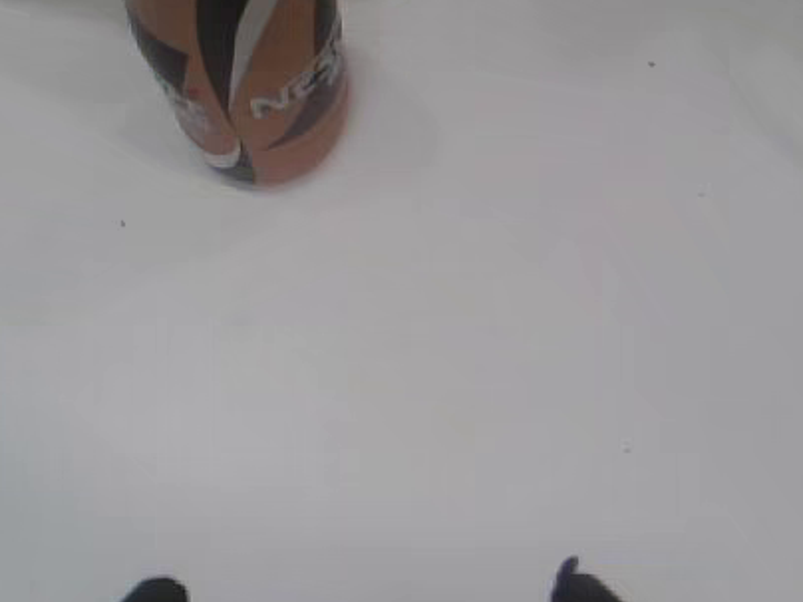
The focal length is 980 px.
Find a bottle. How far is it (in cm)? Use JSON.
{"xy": [235, 22], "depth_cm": 24.1}
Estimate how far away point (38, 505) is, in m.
0.323
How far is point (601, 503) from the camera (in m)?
0.313
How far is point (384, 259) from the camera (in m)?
0.330
